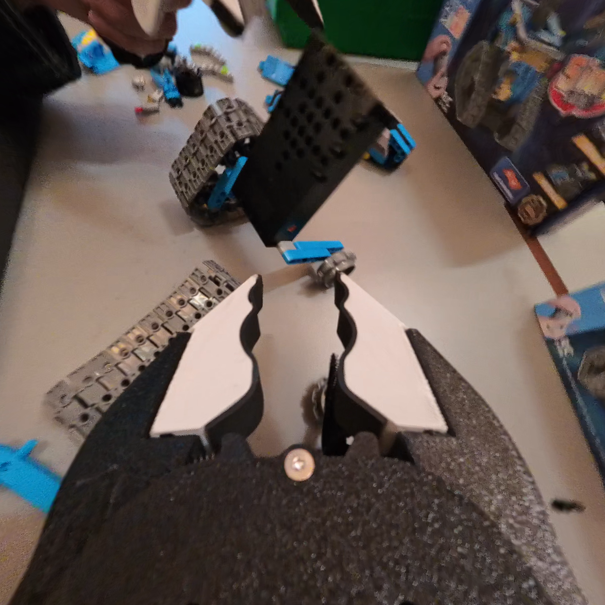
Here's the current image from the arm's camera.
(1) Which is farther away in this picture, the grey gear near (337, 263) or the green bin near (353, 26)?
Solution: the green bin
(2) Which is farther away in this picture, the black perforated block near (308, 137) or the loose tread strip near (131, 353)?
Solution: the loose tread strip
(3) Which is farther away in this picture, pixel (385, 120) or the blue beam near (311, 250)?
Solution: the blue beam near (311, 250)
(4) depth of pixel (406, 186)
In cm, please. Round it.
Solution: about 30 cm
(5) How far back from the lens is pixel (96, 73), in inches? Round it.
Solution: about 11 in
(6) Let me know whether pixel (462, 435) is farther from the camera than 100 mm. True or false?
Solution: false
